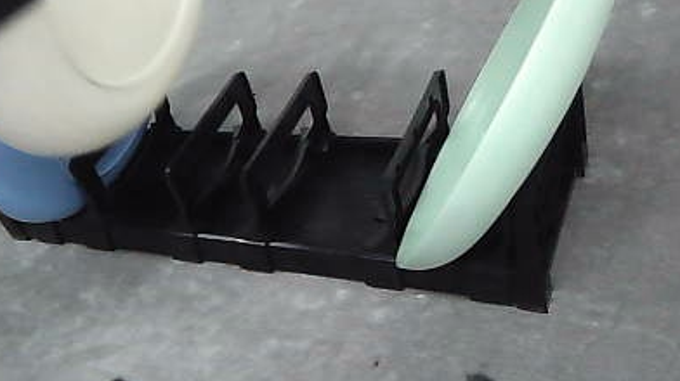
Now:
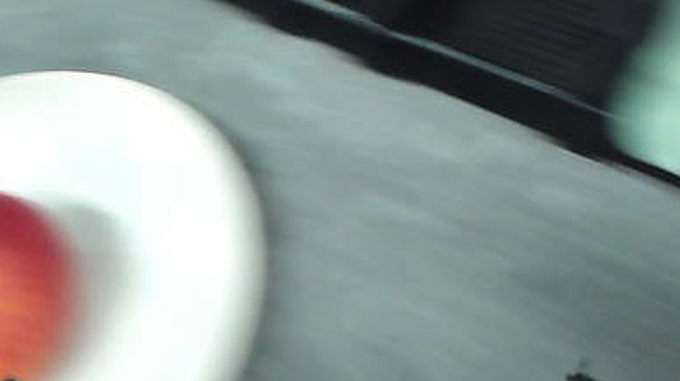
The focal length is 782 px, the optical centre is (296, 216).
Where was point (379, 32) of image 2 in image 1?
[248, 244]
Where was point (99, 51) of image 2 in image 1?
[71, 301]
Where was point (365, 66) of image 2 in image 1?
[245, 269]
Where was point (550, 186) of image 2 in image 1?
[367, 309]
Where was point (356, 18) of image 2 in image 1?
[238, 240]
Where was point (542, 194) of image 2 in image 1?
[363, 315]
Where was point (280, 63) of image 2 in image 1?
[193, 280]
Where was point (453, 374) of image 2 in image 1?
out of view
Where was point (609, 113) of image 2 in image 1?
[384, 256]
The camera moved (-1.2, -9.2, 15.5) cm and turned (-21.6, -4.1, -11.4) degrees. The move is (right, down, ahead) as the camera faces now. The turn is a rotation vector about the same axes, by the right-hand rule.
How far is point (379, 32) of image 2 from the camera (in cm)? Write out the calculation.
In image 1: (248, 244)
Lens distortion: small
Corrected for the turn = (248, 244) rotated by (21.6, 4.1, 11.4) degrees = (329, -65)
Parallax in y = -65 - 32 = -97 px
Pixels from centre = -65 - 216 = -281 px
Depth = (focal length · move down - pixels from centre · move ahead) / parallax = (782 · (-9.2) - (-281) · 15.5) / (-97) = (-7194.4 - (-4355.5)) / (-97) = -2838.9 / (-97) = 29.3 cm
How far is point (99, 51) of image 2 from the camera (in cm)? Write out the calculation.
In image 1: (71, 301)
Lens distortion: small
Corrected for the turn = (71, 301) rotated by (21.6, 4.1, 11.4) degrees = (140, -39)
Parallax in y = -39 - 51 = -90 px
Pixels from centre = -39 - 216 = -255 px
Depth = (focal length · move down - pixels from centre · move ahead) / parallax = (782 · (-9.2) - (-255) · 15.5) / (-90) = (-7194.4 - (-3952.5)) / (-90) = -3241.9 / (-90) = 36.0 cm
